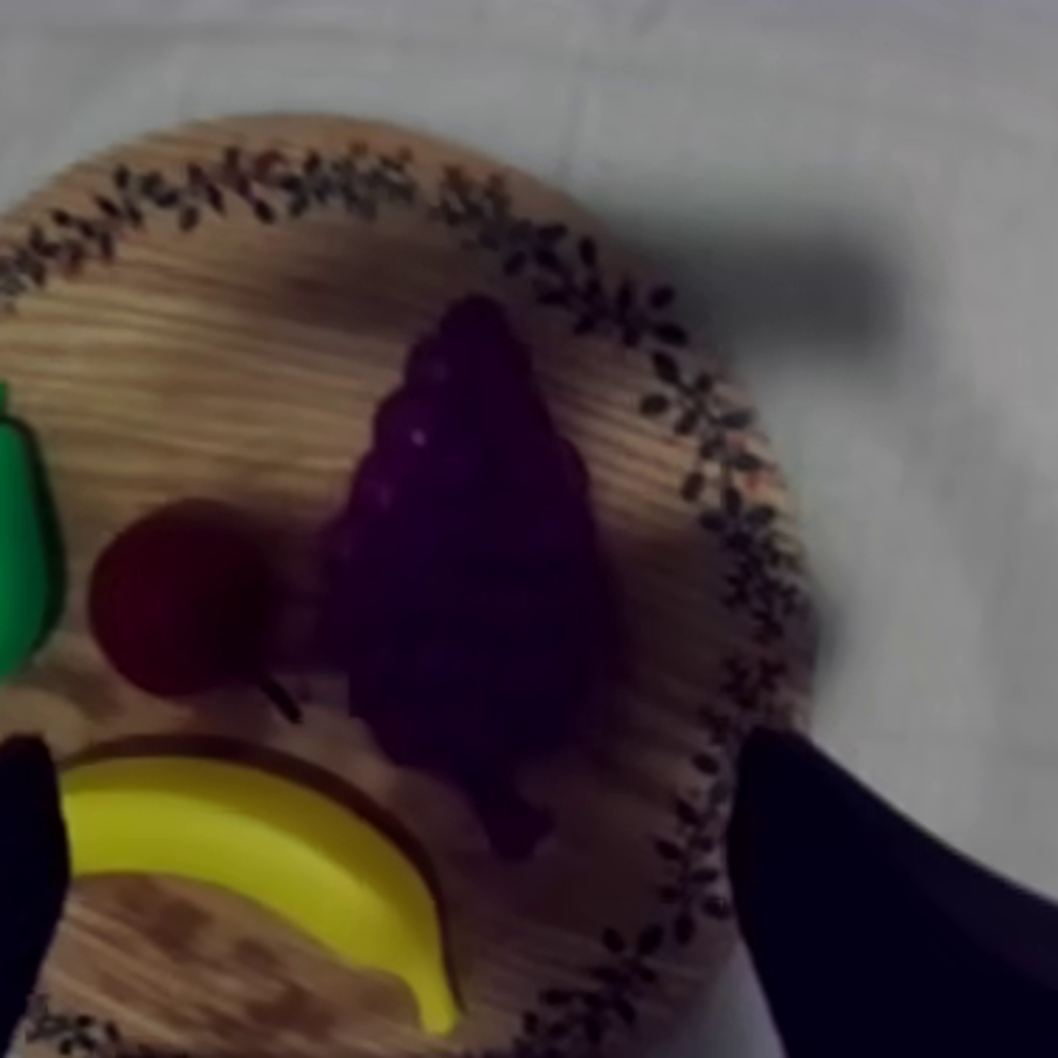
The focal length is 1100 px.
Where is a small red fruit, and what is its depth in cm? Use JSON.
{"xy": [184, 597], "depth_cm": 26.3}
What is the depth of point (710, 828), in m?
0.268
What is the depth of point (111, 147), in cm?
31.2
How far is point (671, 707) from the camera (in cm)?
27.2
